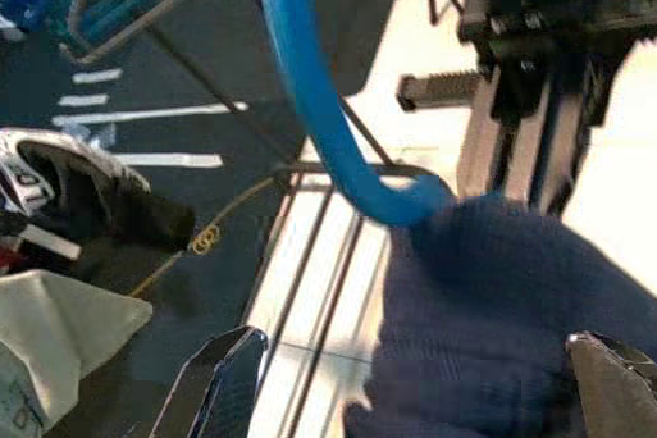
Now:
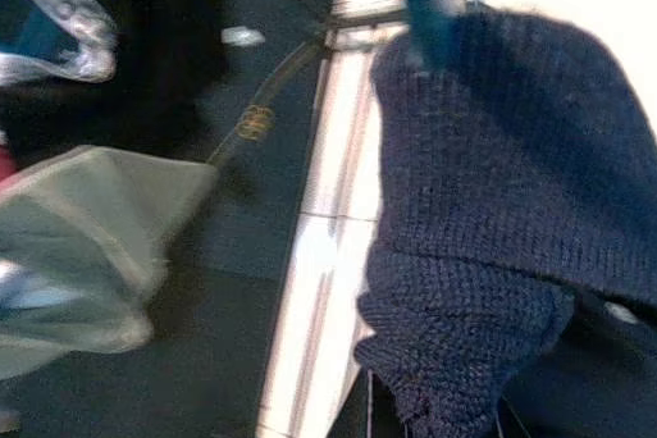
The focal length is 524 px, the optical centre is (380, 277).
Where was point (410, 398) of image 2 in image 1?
on the gripper
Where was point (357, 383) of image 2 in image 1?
on the gripper
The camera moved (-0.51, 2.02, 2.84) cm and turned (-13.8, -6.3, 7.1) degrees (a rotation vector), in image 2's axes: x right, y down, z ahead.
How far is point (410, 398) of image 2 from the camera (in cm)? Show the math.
Match in image 1: it moves with the camera, so can't triangulate
Estimated depth ≈ 7.9 cm
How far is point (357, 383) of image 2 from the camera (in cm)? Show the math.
Match in image 1: it moves with the camera, so can't triangulate
Estimated depth ≈ 8.6 cm
